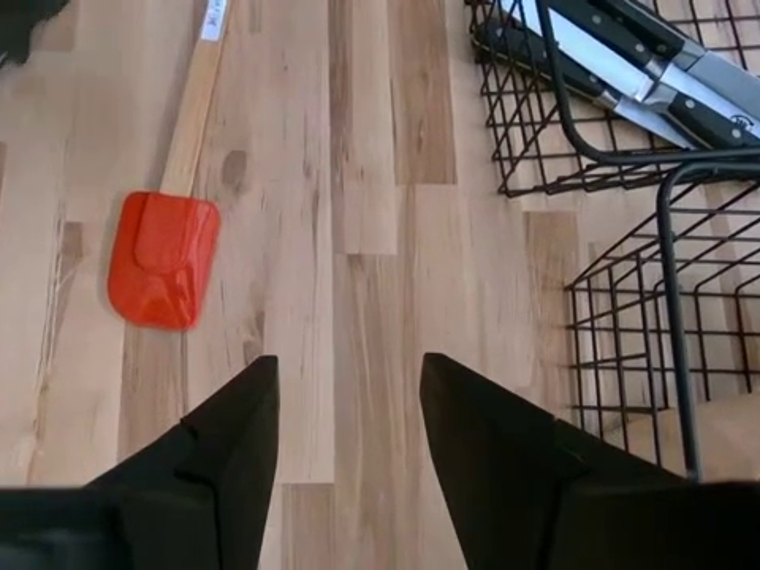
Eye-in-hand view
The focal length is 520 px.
Which way, and how far, should the hand shift sideways to be centered on the wooden spatula located at x=167, y=231?
Options: left by 10.1 cm | right by 10.1 cm
Answer: left by 10.1 cm
Ignoring left-right and up-down, how far ahead of the fingers along the tool axis is the wooden spatula located at x=167, y=231?
Options: 37.9 cm | 12.8 cm | 22.0 cm | 65.3 cm
Answer: 22.0 cm
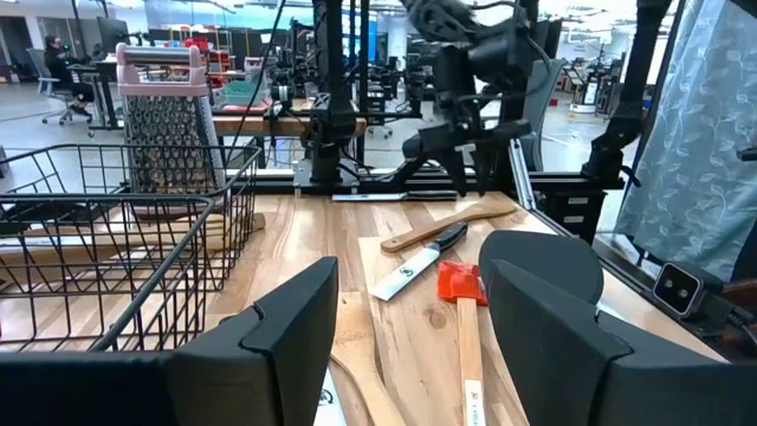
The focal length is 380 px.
Ignoring left-right and up-down, how far ahead of the fingers along the tool axis is the white-bladed knife located at x=408, y=271?
Options: 66.8 cm | 32.3 cm
Answer: 32.3 cm
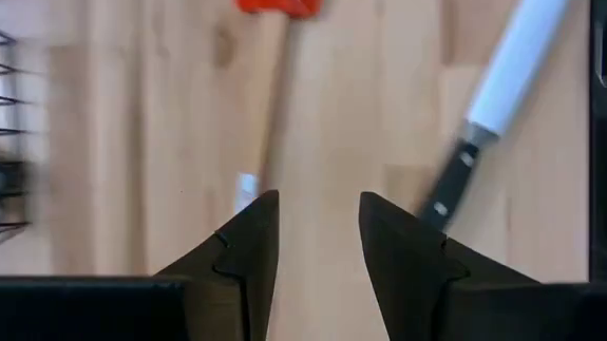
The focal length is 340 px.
Ignoring left-right and up-down, how far ahead of the fingers along the tool axis is the pale wooden handle located at x=118, y=251?
Options: 23.7 cm | 4.2 cm | 7.5 cm | 13.3 cm
Answer: 13.3 cm
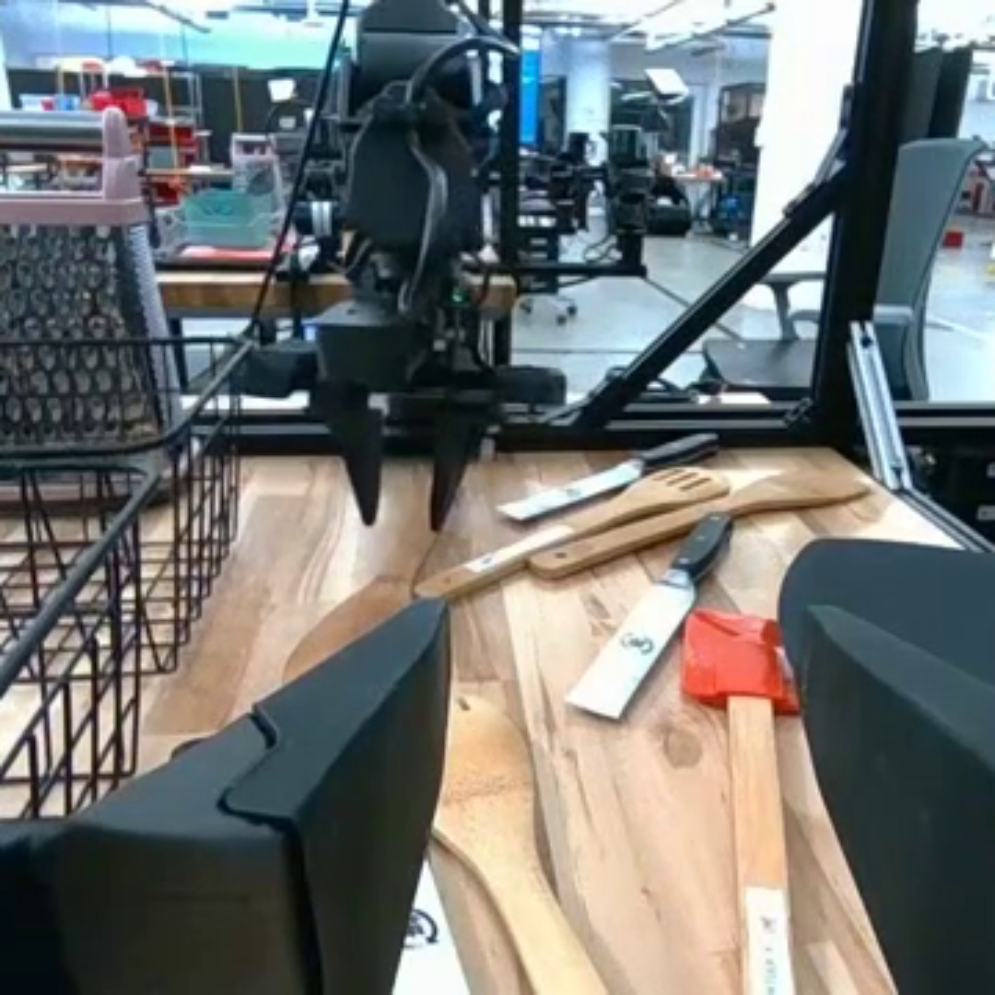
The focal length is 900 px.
Ignoring left-right and up-down, how far ahead of the fingers along the tool axis is the steel knife located at x=620, y=667?
Options: 29.4 cm | 13.4 cm
Answer: 29.4 cm
